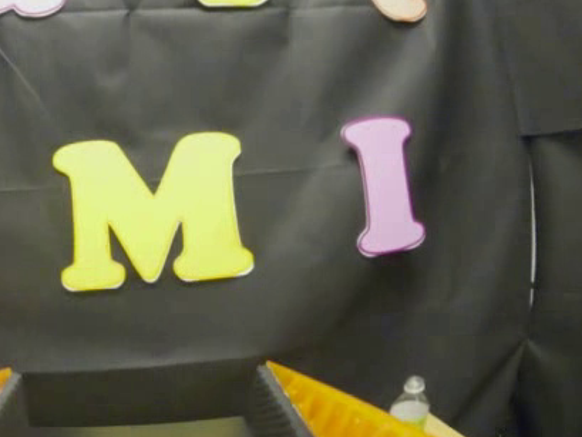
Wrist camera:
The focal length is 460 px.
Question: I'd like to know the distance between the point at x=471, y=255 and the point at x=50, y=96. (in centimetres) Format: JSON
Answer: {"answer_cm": 99.6}

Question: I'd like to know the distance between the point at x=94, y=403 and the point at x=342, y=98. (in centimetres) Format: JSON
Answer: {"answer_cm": 84.0}

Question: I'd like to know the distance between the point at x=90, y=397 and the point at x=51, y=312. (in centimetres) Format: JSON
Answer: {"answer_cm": 19.4}

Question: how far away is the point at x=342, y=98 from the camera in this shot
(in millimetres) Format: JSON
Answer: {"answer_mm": 947}

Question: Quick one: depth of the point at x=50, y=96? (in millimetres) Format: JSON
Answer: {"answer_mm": 726}

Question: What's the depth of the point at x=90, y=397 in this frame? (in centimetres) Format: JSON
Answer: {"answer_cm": 69.8}

